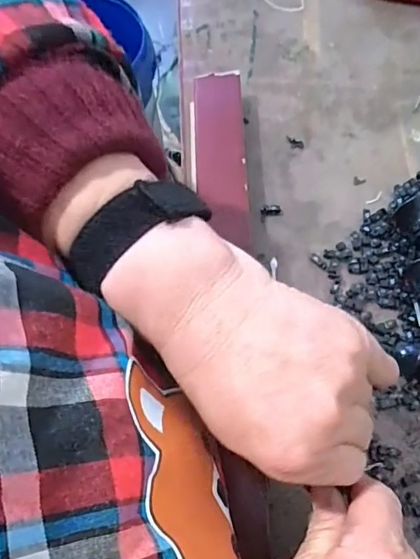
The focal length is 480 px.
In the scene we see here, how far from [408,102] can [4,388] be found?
416 millimetres

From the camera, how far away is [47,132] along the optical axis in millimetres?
206

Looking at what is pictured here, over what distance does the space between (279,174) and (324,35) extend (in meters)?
0.170

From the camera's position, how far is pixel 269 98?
0.440m

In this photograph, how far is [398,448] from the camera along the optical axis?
28.9 centimetres

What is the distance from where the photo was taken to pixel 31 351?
6.28 inches

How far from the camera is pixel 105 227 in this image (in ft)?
0.689

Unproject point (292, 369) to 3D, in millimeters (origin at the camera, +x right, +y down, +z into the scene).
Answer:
(34, 37, 188)

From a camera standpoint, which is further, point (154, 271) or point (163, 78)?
point (163, 78)

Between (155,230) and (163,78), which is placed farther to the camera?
(163,78)

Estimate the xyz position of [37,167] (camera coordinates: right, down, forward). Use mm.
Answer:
(-68, -43, 207)

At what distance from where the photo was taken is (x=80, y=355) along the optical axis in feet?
0.589

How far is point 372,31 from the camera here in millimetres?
468

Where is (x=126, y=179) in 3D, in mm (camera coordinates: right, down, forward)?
(-35, -42, 219)

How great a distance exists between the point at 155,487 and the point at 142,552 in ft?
0.079

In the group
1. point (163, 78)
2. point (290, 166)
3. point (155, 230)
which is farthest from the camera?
point (163, 78)

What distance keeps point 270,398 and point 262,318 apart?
34 mm

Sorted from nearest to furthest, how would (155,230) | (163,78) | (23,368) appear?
(23,368), (155,230), (163,78)

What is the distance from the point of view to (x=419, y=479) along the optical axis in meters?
0.279

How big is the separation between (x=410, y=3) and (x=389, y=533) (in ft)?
1.617

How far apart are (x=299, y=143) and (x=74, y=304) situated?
0.287 meters

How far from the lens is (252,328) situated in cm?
19.6

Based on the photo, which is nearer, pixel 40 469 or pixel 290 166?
pixel 40 469
